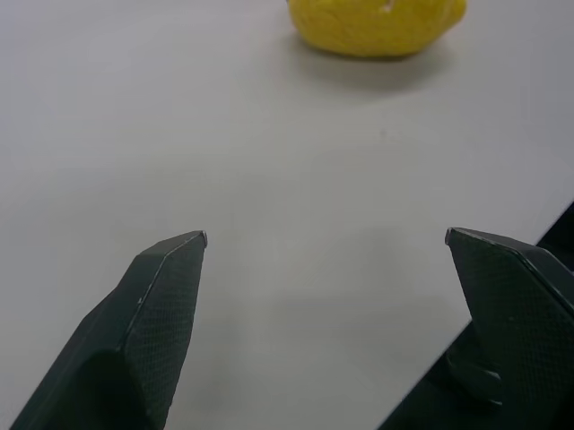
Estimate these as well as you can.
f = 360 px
The camera depth at the surface at (446, 62) is 19 centimetres.
The surface at (125, 306) lies at a distance from the surface at (446, 62) of about 20 centimetres.
The camera depth at the surface at (141, 316) is 6 centimetres.
Of the surface at (481, 322) and the surface at (125, 306), nearest the camera position is the surface at (125, 306).
In this photo, of the surface at (182, 362) and the surface at (448, 234), the more distant one is the surface at (448, 234).
The direct distance between the surface at (484, 337) and the surface at (141, 316) works out to 7 centimetres.
The surface at (484, 337) is at a depth of 8 centimetres.
